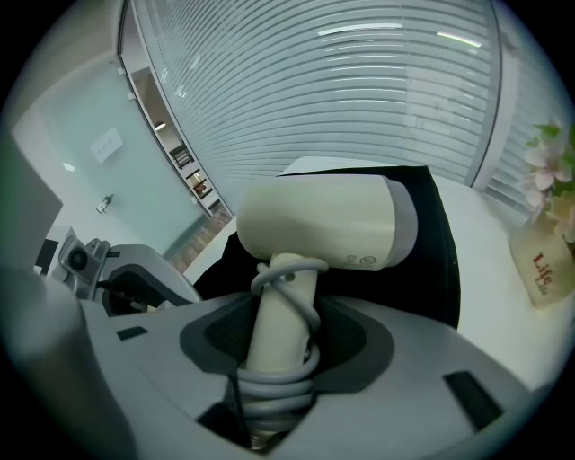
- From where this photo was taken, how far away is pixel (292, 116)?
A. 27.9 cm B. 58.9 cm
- A
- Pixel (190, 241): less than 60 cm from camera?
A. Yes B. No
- B
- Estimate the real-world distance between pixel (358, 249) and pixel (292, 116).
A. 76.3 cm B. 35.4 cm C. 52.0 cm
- B
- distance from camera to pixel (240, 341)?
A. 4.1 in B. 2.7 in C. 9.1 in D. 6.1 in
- B
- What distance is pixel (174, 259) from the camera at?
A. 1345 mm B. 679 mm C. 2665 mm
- A
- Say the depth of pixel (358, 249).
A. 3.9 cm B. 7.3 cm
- B
